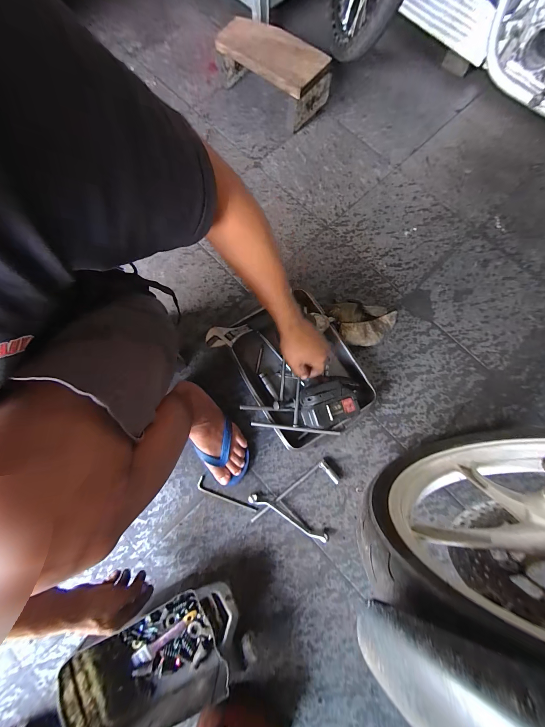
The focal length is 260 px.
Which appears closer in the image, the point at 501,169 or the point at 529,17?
the point at 529,17

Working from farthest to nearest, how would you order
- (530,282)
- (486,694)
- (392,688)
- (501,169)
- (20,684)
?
1. (501,169)
2. (530,282)
3. (20,684)
4. (392,688)
5. (486,694)

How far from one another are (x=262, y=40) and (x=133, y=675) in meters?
1.527

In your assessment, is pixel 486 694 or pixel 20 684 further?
pixel 20 684

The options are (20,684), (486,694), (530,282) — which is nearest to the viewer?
(486,694)

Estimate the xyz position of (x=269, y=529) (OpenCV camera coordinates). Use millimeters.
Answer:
(-8, 366, 578)

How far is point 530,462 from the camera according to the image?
19.89 inches

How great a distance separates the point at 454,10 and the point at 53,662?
1914 millimetres

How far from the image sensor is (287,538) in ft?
1.899

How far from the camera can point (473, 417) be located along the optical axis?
0.640m

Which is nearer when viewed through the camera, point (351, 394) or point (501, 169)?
point (351, 394)

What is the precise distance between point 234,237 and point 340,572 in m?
0.687

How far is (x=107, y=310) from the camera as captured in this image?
0.334m

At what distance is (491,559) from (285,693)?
49.2 centimetres

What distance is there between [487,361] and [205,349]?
714 millimetres

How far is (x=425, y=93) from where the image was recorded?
817 millimetres

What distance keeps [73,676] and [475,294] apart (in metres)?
1.194

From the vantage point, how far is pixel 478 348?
0.665m

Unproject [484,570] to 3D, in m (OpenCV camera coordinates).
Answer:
(0.295, 0.288, 0.363)

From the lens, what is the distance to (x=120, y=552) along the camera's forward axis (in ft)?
1.867

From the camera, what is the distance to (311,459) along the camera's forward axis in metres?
0.609

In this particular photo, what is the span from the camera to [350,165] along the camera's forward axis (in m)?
0.770

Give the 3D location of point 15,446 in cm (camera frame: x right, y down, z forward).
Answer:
(-18.6, 6.0, 18.9)
